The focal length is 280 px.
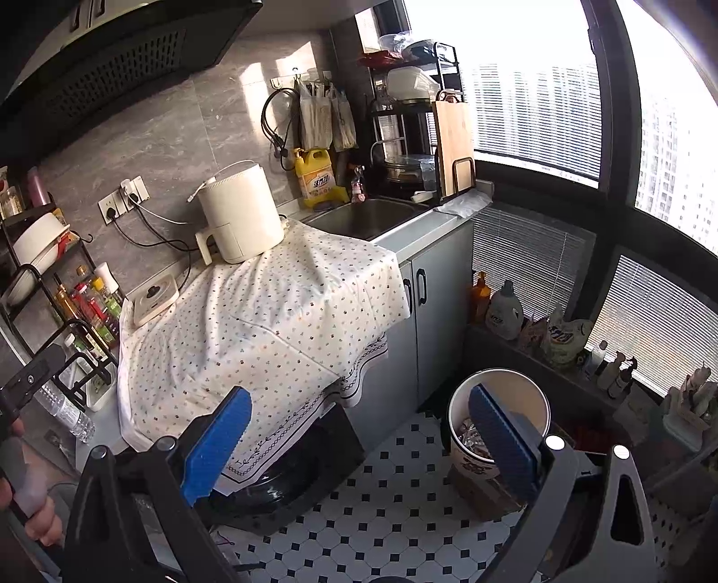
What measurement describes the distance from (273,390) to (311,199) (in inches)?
28.84

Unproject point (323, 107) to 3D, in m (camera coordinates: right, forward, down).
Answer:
(-0.131, 0.818, -0.739)

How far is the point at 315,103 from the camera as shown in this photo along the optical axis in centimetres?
80.0

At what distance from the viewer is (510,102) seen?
0.613 meters

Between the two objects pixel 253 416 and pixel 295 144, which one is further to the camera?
pixel 295 144

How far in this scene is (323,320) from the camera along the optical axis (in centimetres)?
55.8

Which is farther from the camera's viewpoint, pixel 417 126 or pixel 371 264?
pixel 417 126

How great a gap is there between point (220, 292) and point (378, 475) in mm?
983

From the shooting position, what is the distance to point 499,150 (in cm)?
75.8

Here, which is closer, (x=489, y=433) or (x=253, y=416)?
(x=489, y=433)

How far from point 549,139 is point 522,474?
964 mm

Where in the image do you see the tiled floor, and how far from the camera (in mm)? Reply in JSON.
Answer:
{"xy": [395, 506], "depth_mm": 928}

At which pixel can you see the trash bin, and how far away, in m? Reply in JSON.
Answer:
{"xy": [525, 401], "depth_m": 0.564}

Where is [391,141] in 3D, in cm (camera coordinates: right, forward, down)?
(13.1, 94.4, -65.8)

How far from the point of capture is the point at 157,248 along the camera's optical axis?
741 millimetres

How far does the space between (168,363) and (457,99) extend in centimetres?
106.7

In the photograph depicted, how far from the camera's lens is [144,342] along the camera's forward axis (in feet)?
1.817

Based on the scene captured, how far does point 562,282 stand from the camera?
31.60 inches

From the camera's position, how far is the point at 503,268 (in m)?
0.992
